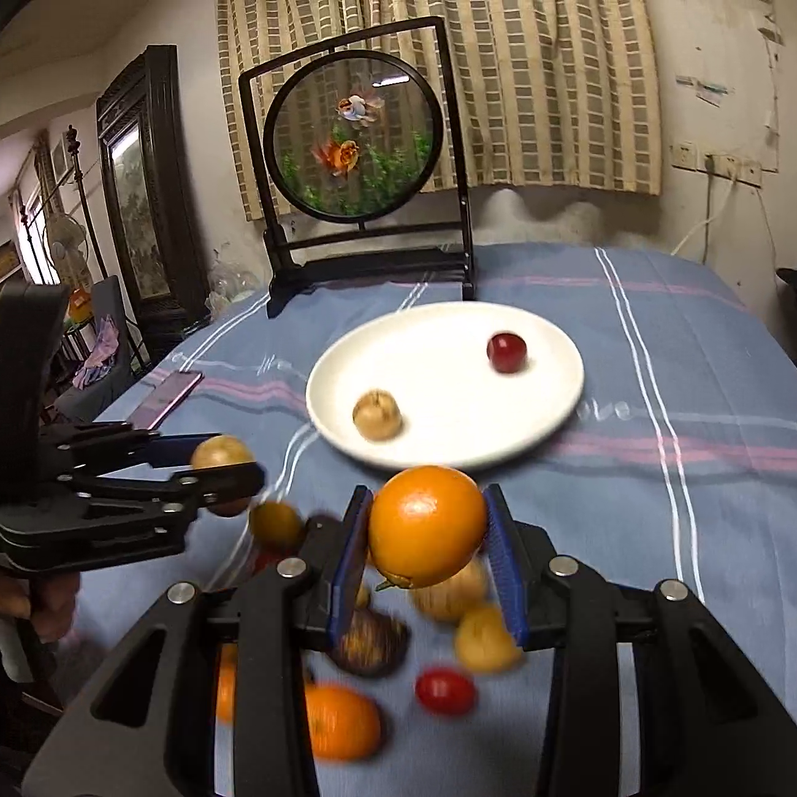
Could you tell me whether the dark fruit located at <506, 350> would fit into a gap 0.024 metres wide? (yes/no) no
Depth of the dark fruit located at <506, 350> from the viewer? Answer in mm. 345 millimetres
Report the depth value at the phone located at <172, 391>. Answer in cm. 42.8 centimetres
